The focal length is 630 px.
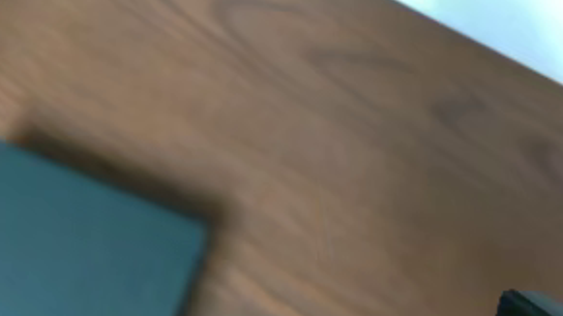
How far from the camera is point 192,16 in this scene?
61.6 cm

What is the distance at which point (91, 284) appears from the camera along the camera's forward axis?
43.6 cm

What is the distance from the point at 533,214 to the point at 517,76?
0.142 m

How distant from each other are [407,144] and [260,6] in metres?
0.198

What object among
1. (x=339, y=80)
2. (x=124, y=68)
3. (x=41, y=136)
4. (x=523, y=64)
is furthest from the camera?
(x=523, y=64)

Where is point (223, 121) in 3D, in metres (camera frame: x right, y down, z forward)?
(-0.056, -0.035, 0.587)

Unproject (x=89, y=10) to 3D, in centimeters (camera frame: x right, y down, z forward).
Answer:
(-18.9, -14.5, 59.4)

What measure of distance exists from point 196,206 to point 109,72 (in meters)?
0.153

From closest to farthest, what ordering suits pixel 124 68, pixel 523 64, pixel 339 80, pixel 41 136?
pixel 41 136 < pixel 124 68 < pixel 339 80 < pixel 523 64

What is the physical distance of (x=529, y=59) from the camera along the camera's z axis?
0.664m

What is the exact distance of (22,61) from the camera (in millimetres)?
563

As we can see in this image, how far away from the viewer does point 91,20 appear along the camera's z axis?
1.940ft

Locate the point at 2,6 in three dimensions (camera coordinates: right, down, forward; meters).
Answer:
(-0.273, -0.148, 0.575)

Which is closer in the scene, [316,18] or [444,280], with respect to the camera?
[444,280]

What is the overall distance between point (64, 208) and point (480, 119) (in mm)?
409

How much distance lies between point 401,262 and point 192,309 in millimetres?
188

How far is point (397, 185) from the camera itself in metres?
0.605

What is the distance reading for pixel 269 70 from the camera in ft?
2.017

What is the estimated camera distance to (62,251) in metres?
0.439

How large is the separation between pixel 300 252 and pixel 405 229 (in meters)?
0.099

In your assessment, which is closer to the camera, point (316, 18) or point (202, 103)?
point (202, 103)

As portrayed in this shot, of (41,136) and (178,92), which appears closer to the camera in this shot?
(41,136)

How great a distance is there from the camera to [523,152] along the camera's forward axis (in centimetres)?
64.4
